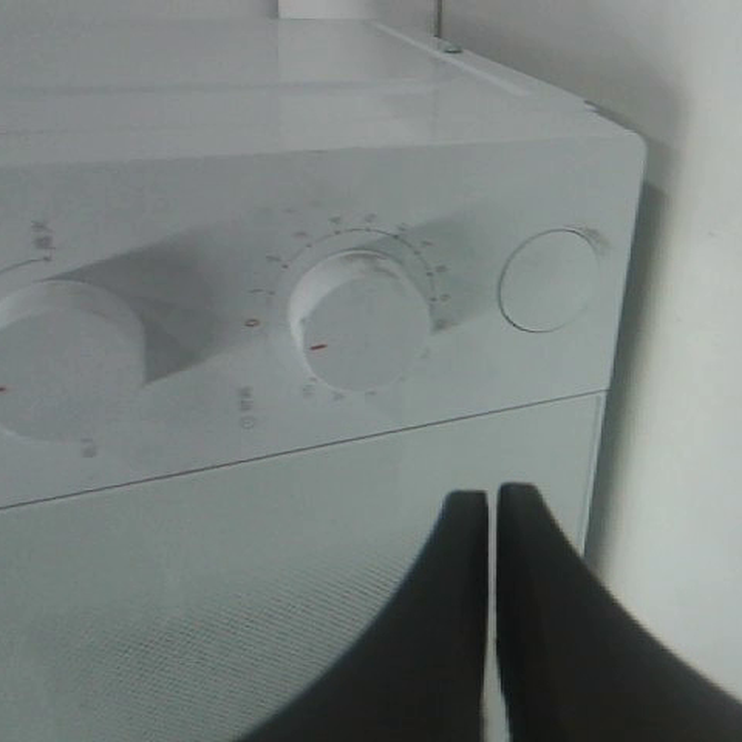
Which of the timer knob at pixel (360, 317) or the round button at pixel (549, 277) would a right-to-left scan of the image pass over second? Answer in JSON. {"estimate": "the timer knob"}
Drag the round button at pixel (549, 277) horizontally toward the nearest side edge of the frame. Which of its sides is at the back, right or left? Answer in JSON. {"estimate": "left"}
